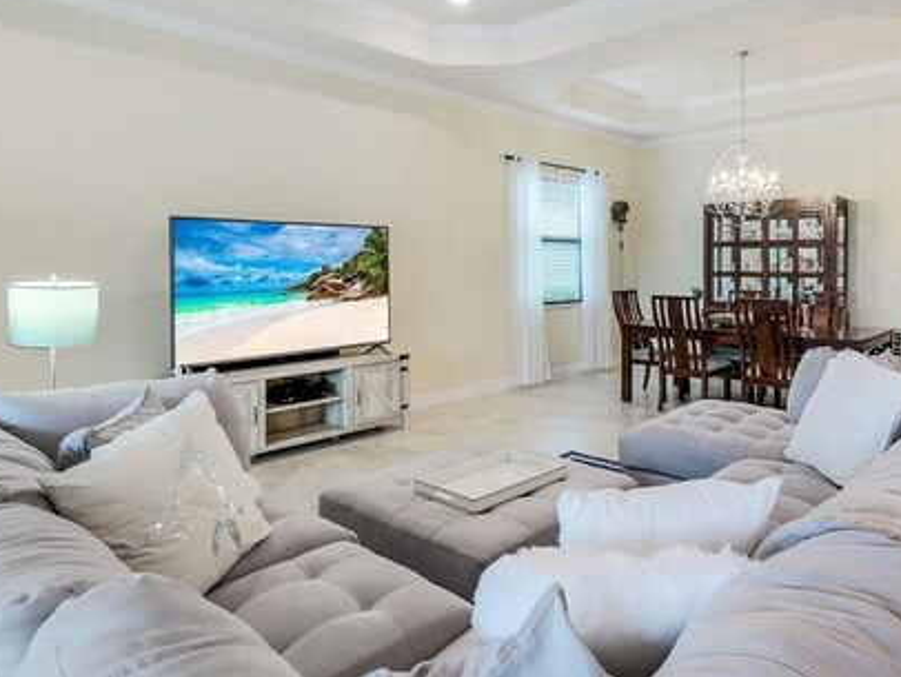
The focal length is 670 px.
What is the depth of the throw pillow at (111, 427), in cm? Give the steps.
Endpoints: (56, 459), (158, 398)
Actual span ≈ 32.8 cm
Span in pixels = √((158 − 56)² + (459 − 398)²) = 119 px
Depth = focal length × actual span ÷ span in pixels = 670 × 32.8 ÷ 119 = 184.7 cm
